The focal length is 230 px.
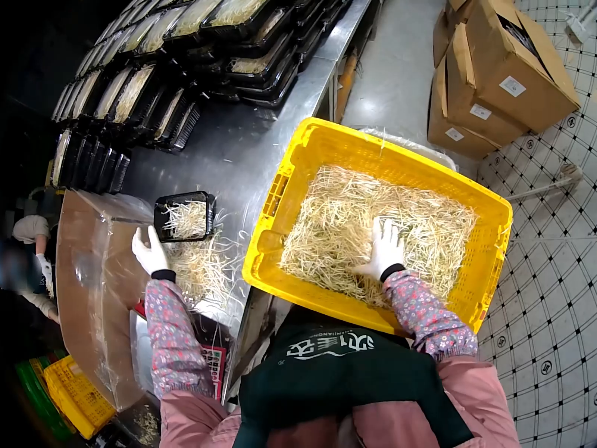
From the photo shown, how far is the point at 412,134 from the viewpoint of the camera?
4.296 ft

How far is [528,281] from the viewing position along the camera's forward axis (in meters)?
0.596

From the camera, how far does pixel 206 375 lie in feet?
1.125

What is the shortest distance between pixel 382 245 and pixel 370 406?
1.293 ft

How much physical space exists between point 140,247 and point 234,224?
253 mm

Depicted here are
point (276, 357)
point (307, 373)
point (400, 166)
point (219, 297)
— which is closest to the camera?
point (307, 373)

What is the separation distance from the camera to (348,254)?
1.944 feet

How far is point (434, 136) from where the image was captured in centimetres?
122.9

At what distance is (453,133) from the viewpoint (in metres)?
1.064

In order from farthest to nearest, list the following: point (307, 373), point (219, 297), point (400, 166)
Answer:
point (219, 297) > point (400, 166) > point (307, 373)

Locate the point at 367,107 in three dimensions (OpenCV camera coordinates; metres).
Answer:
(0.453, -0.794, 1.367)

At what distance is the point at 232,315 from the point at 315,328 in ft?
0.787

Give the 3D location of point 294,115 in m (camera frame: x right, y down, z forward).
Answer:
(-0.016, -0.295, 0.577)

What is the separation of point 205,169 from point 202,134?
0.121 meters

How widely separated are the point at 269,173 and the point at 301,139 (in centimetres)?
12.9

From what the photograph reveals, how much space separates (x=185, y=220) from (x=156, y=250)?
14.9 centimetres

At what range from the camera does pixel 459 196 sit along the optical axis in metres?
0.496

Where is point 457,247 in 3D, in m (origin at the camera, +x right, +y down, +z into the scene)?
(0.461, 0.070, 0.552)

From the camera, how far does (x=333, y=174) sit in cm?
71.5

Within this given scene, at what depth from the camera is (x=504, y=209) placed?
0.416 metres

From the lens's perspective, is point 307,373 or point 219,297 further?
point 219,297

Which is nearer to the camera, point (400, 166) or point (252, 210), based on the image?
point (400, 166)
